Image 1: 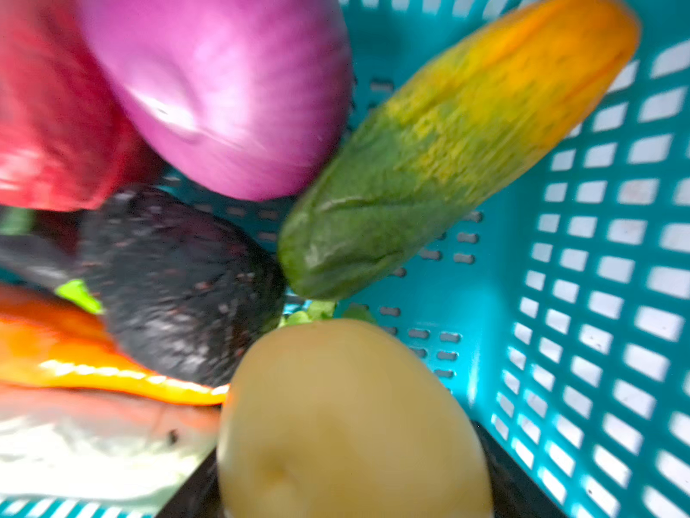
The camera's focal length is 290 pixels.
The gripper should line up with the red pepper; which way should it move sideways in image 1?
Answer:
left
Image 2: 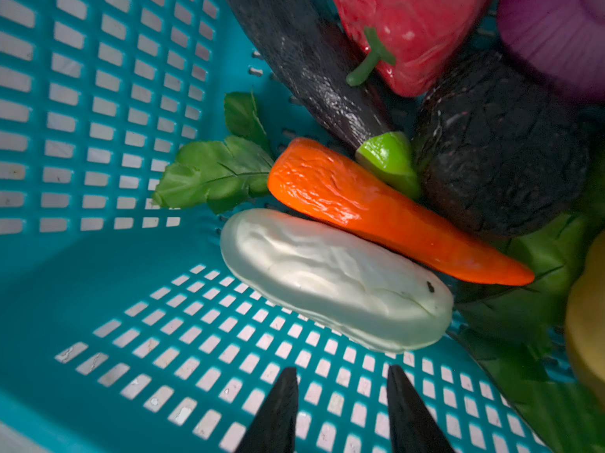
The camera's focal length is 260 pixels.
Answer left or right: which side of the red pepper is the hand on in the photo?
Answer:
left
